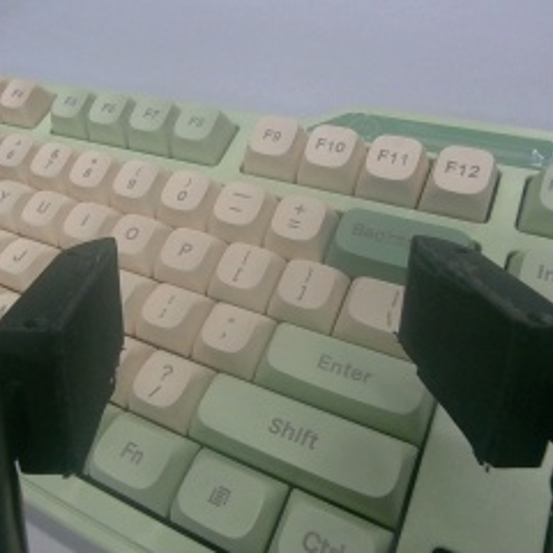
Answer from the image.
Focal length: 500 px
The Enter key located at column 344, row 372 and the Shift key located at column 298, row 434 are 1.8 cm apart.
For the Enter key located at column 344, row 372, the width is 1.6 cm.
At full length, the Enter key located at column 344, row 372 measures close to 3.9 cm.
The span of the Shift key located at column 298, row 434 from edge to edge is 1.7 cm.
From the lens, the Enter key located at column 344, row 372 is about 11.9 cm away.
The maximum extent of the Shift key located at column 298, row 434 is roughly 4.9 cm.
